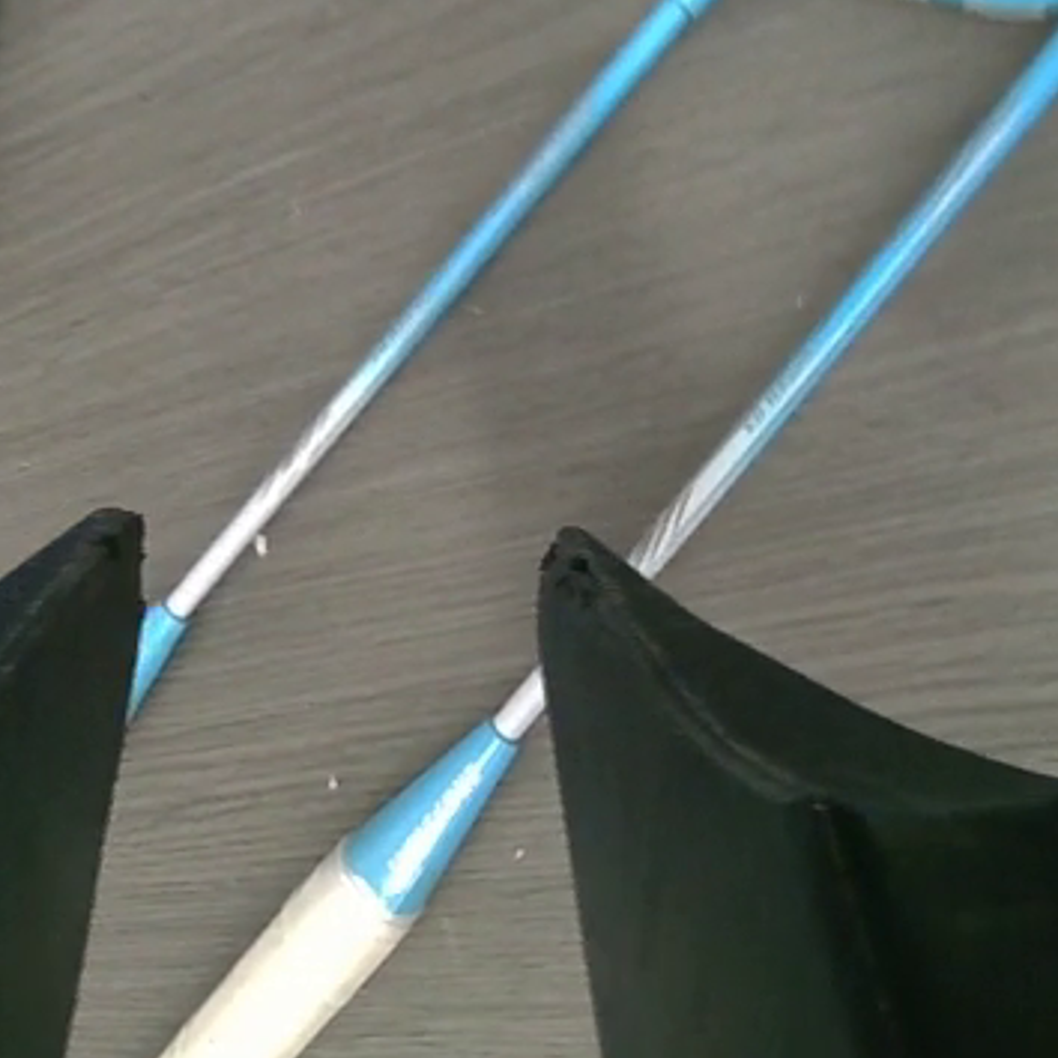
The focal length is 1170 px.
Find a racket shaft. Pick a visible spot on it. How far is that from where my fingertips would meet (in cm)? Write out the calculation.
Where the fingertips would meet: pixel (335, 555), depth: about 14.9 cm
Racket shaft: pixel (336, 930), depth: about 26.5 cm
Ahead = object depth - fingertip depth = 26.5 - 14.9 = 11.6 cm
Right of the fingertips: about -0.2 cm
Down from the fingertips: about 9.9 cm
Distance = sqrt(ahead^2 + right^2 + down^2) = sqrt(11.6^2 + (-0.2)^2 + 9.9^2) = 15.3 cm
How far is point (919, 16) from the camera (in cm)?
22.9
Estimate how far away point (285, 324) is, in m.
0.292
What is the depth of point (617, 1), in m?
0.254
